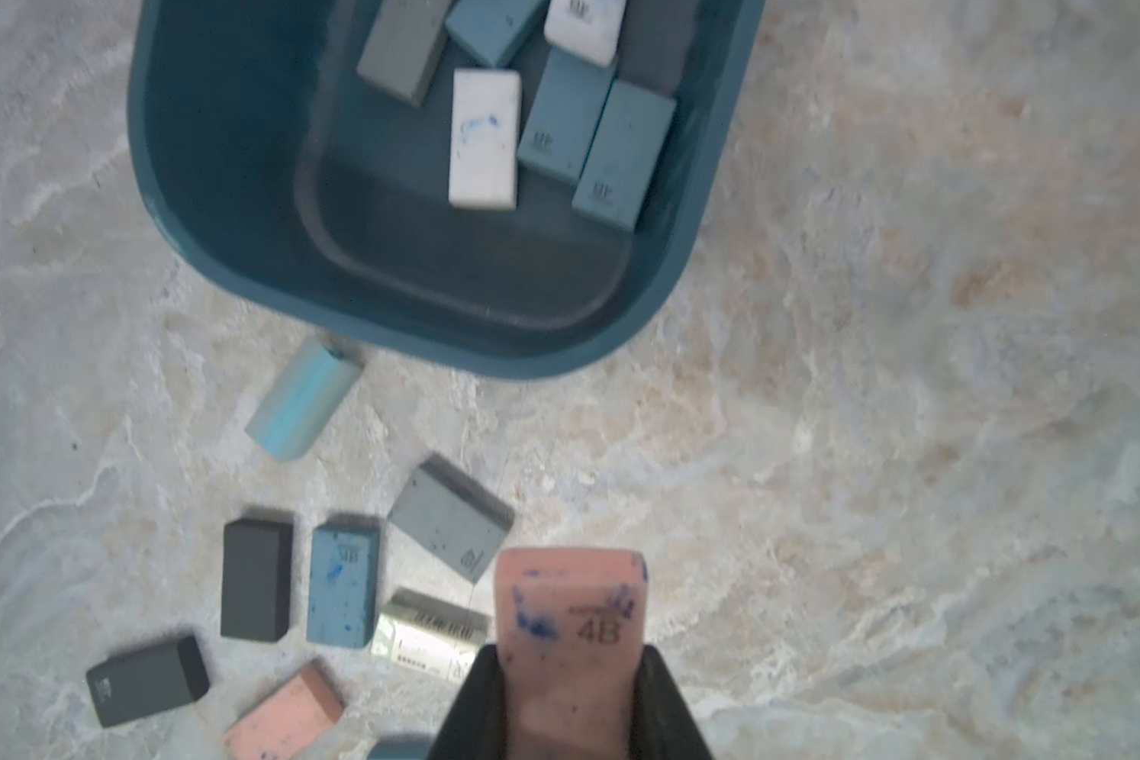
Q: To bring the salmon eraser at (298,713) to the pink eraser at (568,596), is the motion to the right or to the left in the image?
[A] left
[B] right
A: B
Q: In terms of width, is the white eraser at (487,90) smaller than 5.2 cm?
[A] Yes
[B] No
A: A
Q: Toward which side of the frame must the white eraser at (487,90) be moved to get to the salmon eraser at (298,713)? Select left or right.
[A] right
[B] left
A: B
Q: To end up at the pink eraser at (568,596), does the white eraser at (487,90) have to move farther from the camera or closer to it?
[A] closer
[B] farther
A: A
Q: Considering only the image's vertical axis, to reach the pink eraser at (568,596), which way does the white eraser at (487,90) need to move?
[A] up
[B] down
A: B
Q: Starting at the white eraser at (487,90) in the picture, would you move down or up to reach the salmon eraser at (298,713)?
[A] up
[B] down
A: B
